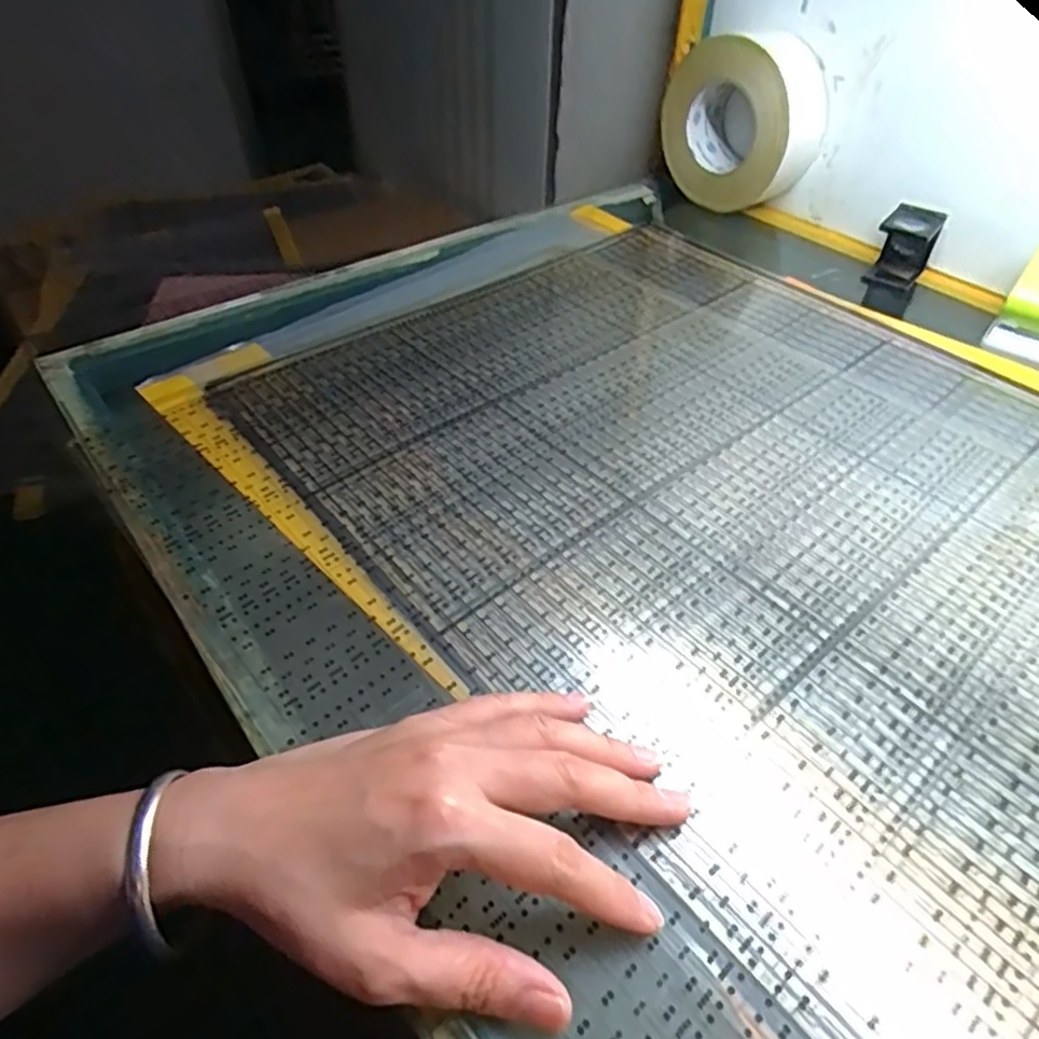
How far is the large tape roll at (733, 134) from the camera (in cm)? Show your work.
Edges: (740, 33), (740, 211)
Real size ≈ 16.6 cm
Apparent size = 211 - 33 = 178 px
Focal length ≈ 690 px
Depth = focal length · real size / apparent size = 690 · 16.6 / 178 = 64.3 cm
